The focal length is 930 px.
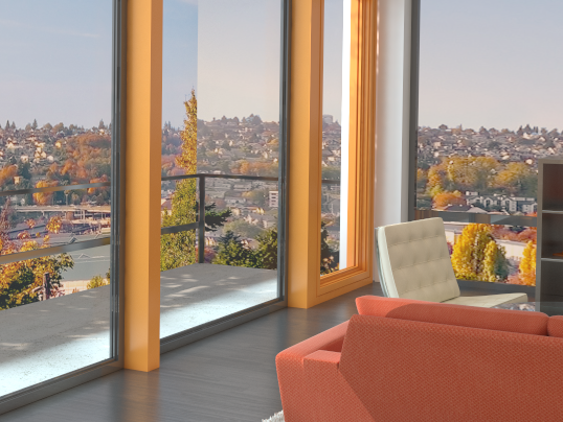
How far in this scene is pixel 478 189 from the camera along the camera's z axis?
789 centimetres

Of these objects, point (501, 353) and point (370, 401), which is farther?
point (370, 401)

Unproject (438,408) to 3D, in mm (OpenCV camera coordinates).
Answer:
(509, 637, 3019)

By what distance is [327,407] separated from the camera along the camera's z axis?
3.23m

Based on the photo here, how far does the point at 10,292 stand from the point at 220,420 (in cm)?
120

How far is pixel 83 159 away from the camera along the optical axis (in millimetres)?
5050

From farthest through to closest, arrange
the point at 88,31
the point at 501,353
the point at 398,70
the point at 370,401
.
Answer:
the point at 398,70 → the point at 88,31 → the point at 370,401 → the point at 501,353

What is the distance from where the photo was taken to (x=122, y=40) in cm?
521

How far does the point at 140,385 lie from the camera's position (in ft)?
16.7

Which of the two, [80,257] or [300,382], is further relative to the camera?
[80,257]

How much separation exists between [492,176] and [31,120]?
4363 mm

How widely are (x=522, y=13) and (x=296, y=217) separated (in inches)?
103

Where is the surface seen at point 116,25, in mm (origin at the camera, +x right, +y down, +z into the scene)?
(-921, -1040, 5193)

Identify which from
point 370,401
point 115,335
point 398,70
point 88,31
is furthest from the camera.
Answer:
point 398,70

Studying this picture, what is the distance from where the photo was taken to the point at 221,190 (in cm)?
627

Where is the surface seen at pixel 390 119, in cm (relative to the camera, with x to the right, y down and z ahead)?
(95, -80, 800)

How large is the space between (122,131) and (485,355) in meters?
2.97

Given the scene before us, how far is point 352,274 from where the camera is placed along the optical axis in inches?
309

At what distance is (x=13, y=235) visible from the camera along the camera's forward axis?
4.65 m

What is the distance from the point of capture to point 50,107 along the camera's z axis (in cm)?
481

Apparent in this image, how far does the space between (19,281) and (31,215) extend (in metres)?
0.33

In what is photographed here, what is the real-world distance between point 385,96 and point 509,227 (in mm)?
1542

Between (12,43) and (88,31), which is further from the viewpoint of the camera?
(88,31)
